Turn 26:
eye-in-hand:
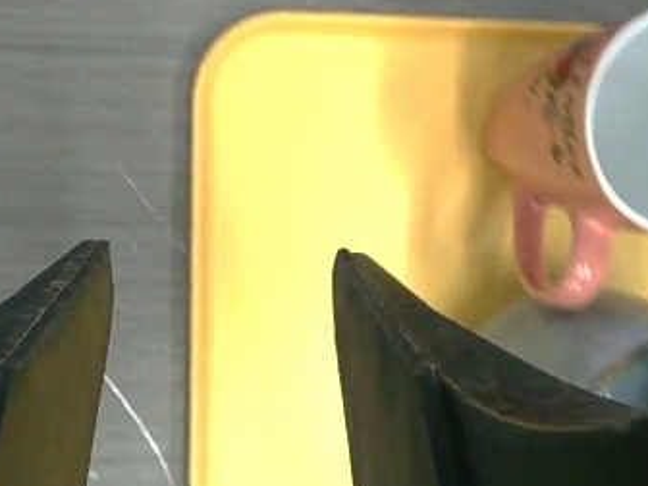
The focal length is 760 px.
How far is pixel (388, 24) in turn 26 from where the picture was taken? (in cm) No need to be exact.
29 centimeters

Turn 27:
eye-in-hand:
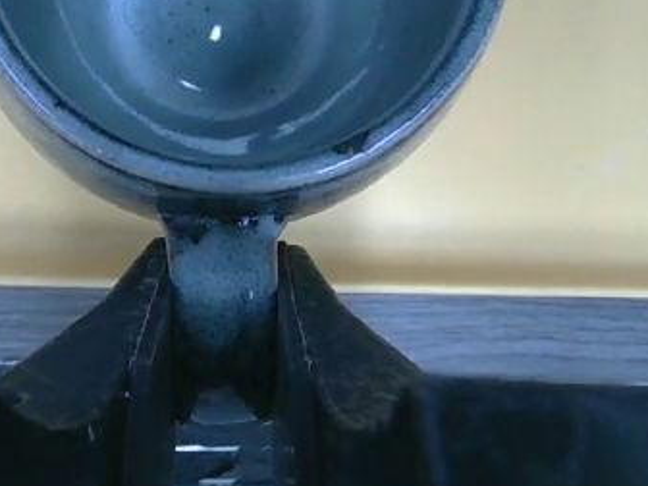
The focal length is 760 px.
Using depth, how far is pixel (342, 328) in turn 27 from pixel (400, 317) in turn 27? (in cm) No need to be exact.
11 centimeters

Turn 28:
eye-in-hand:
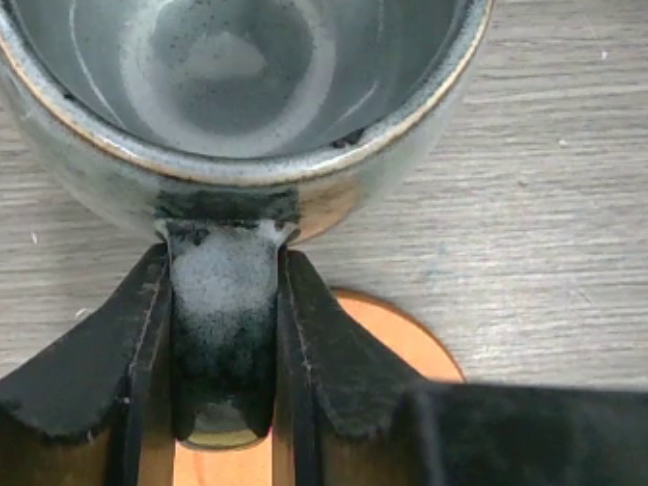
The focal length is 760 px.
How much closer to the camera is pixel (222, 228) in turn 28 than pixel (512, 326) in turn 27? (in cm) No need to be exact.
9 centimeters

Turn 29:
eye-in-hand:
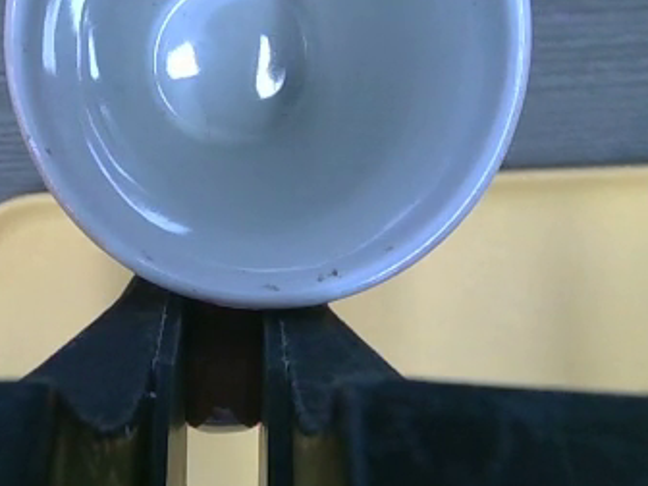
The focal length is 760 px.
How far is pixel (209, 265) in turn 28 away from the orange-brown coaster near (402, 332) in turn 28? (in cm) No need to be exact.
11 centimeters

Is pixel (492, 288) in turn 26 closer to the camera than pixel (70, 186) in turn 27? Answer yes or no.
no

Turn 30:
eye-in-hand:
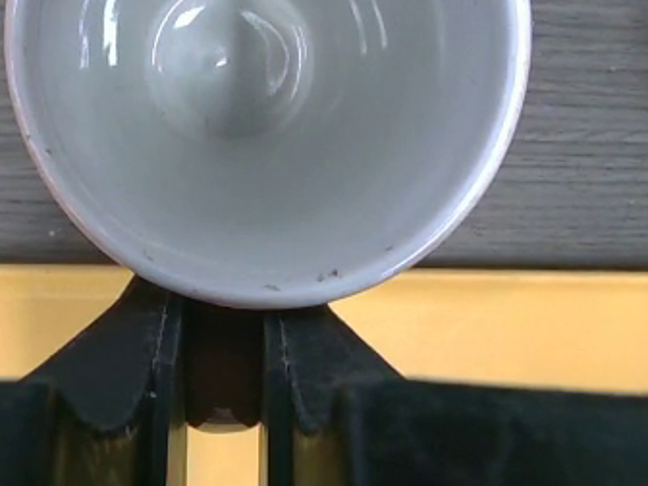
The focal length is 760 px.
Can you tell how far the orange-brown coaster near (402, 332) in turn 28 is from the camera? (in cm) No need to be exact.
21 centimeters

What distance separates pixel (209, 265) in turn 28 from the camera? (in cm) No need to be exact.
12 centimeters

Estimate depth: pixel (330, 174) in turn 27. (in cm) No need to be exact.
11 centimeters

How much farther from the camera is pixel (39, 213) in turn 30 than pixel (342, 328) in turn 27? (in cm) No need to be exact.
9 centimeters

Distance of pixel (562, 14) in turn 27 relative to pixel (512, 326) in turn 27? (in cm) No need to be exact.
8 centimeters

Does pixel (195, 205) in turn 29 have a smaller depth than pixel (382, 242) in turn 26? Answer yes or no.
yes

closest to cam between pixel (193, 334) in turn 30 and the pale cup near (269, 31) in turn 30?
pixel (193, 334) in turn 30

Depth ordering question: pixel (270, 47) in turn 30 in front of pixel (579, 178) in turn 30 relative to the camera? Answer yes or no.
yes

